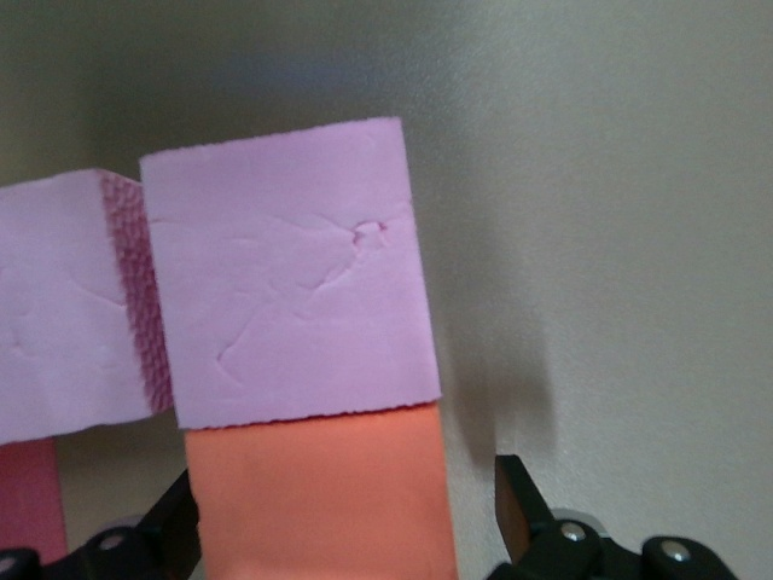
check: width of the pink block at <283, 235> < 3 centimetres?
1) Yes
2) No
2
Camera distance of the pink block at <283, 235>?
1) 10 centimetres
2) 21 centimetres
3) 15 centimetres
1
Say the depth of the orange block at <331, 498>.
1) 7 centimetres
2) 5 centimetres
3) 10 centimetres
3
